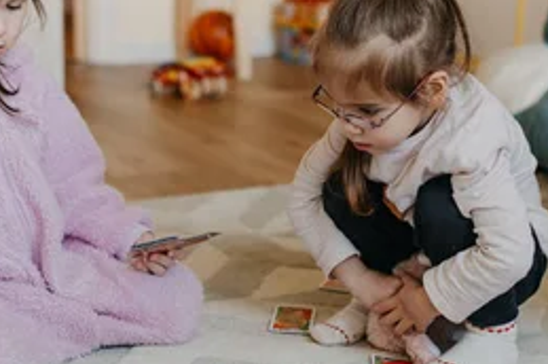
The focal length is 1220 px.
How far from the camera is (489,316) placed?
1.59 meters

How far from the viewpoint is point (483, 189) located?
4.95 feet

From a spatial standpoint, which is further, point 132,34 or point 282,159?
point 132,34

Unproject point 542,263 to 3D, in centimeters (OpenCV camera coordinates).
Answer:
(36, 11, 166)

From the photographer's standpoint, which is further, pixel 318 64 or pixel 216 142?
pixel 216 142

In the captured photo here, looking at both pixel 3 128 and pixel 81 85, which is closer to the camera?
pixel 3 128

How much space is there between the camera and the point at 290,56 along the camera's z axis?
4.21 metres

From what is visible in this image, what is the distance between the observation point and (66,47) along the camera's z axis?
4.34 metres

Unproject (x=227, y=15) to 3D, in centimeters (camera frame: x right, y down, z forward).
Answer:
(-15, -55, 407)

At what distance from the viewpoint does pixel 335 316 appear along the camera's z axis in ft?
5.65

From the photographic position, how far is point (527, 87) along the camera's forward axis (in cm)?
262

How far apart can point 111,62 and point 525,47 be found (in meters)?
1.76

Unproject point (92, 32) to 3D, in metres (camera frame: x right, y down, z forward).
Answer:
(-0.61, -0.50, 4.09)

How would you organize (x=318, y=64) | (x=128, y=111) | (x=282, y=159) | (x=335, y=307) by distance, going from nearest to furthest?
(x=318, y=64), (x=335, y=307), (x=282, y=159), (x=128, y=111)

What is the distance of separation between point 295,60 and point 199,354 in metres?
2.63

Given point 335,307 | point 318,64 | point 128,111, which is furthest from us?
point 128,111

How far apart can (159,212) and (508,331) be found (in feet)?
2.90

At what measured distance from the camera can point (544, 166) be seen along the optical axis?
2597 millimetres

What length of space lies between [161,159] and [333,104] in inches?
51.6

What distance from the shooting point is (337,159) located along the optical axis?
1.68 meters

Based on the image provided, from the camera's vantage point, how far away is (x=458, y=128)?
4.99 ft

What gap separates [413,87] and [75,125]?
1.72 ft
